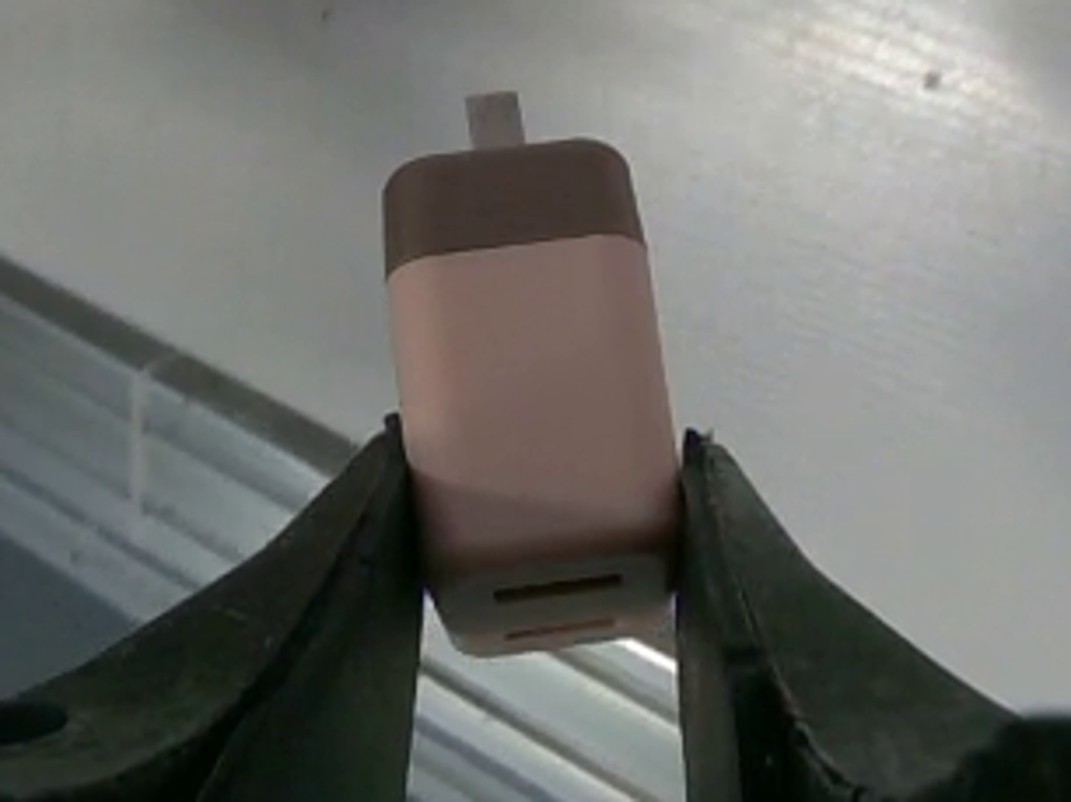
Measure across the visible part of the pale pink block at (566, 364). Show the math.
True size ≈ 2.5 cm
Edge pixels: (399, 392), (658, 350)
Size in pixels = √((658 − 399)² + (392 − 350)²) = 262 px
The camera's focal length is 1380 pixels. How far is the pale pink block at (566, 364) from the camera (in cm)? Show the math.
Depth = focal length × true size ÷ size in pixels = 1380 × 2.5 ÷ 262 = 13.2 cm
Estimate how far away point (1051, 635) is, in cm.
27.1
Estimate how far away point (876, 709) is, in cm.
7.6
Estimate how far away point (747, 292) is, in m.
0.284
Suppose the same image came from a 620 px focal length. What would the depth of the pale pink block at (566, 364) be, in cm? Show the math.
Depth = focal length × true size ÷ size in pixels = 620 × 2.5 ÷ 262 = 5.9 cm
